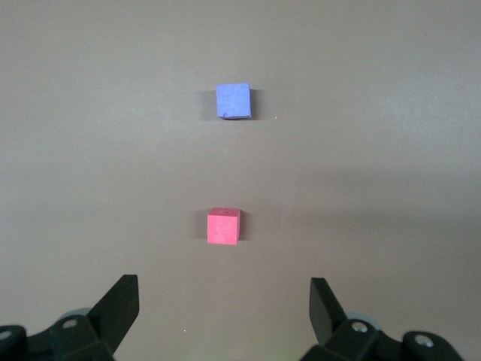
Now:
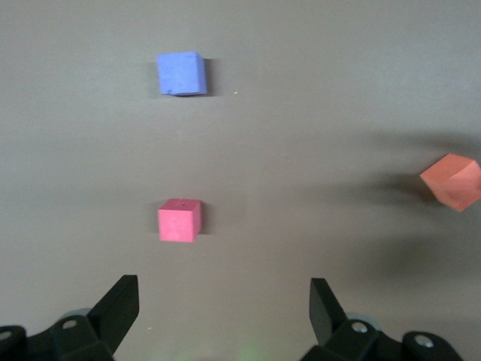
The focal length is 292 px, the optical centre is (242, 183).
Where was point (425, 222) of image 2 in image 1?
[437, 231]
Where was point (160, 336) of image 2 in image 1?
[195, 338]
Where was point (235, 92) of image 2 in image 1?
[275, 117]
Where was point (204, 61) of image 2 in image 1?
[250, 91]
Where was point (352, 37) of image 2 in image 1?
[373, 75]
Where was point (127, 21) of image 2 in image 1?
[187, 58]
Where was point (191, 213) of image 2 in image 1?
[236, 218]
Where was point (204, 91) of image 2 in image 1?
[250, 115]
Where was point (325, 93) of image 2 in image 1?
[350, 119]
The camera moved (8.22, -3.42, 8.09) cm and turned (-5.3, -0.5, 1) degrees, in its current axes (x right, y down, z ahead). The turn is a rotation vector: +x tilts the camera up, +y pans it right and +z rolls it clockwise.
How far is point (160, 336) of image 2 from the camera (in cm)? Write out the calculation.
Match in image 1: (195, 338)
Lens distortion: small
Without the rotation = (195, 338) rotated by (5.3, 0.5, -1) degrees = (202, 305)
Shift in x = 202 − 160 = 42 px
Pixels from centre = 202 − 242 = -40 px
Depth = (focal length × move right − pixels from centre × move ahead) ÷ shift = (292 × 8.22 − (-40) × 8.09) ÷ 42 = (2400.24 − (-323.6)) ÷ 42 = 2723.84 ÷ 42 = 64.9 cm
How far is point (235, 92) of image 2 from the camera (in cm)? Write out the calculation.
Match in image 1: (275, 117)
Lens distortion: small
Without the rotation = (275, 117) rotated by (5.3, 0.5, -1) degrees = (277, 87)
Shift in x = 277 − 235 = 42 px
Pixels from centre = 277 − 242 = 35 px
Depth = (focal length × move right − pixels from centre × move ahead) ÷ shift = (292 × 8.22 − 35 × 8.09) ÷ 42 = (2400.24 − 283.15) ÷ 42 = 2117.09 ÷ 42 = 50.4 cm
